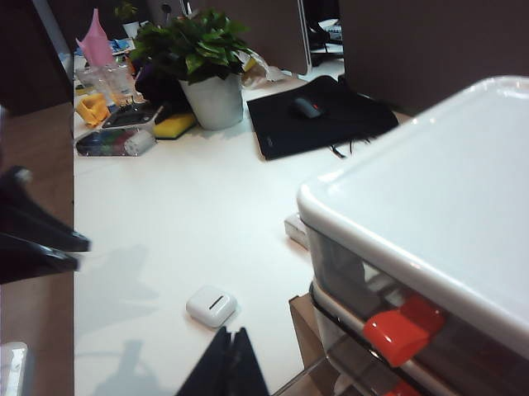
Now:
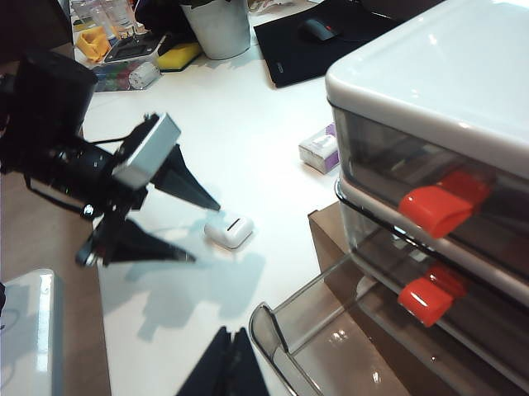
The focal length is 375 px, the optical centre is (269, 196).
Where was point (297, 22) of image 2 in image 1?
[286, 100]
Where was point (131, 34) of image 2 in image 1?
[129, 102]
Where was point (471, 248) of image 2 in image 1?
[432, 370]
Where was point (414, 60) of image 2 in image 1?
[376, 189]
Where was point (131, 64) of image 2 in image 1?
[127, 131]
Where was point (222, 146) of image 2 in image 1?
[210, 216]
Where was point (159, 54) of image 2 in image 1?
[156, 123]
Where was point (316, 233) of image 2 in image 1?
[297, 319]
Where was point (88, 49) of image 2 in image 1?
[87, 114]
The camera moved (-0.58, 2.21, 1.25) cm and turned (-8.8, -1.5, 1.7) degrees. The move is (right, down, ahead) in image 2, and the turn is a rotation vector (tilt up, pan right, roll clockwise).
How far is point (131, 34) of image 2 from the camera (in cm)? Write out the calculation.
Same point in image 1: (129, 102)
Lens distortion: small
Without the rotation = (129, 102) rotated by (8.8, 1.5, -1.7) degrees = (130, 43)
Disparity in y = 43 - 34 = 9 px, too small to triangulate
Estimated depth: about 112.7 cm
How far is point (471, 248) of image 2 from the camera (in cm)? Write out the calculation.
Same point in image 1: (432, 370)
Lens distortion: small
Without the rotation = (432, 370) rotated by (8.8, 1.5, -1.7) degrees = (438, 301)
Disparity in y = 301 - 248 = 53 px
Pixels from centre = 301 - 196 = 105 px
Depth = (focal length * move down - pixels from centre * move ahead) / disparity = (375 * 2.21 - 105 * 1.25) / 53 = (828.75 - 131.25) / 53 = 697.5 / 53 = 13.2 cm
